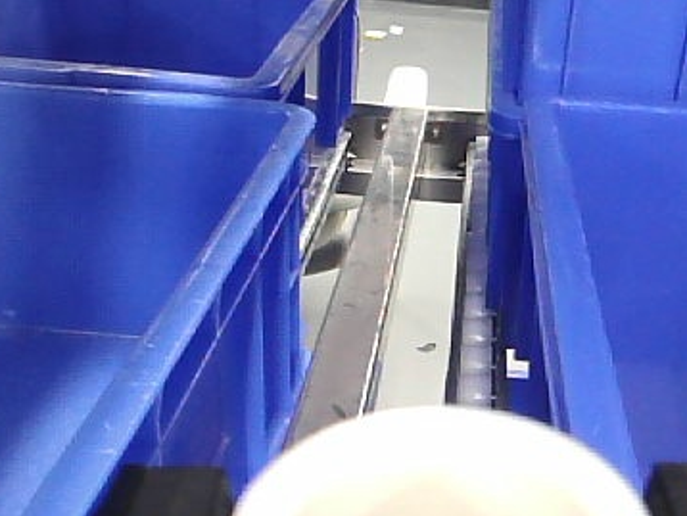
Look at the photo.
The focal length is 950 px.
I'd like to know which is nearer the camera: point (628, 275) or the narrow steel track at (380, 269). point (628, 275)
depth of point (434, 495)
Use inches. 4.2
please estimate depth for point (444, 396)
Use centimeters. 60.7
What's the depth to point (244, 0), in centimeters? 98.2
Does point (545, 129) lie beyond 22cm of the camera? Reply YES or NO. YES
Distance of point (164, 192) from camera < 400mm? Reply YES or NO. NO
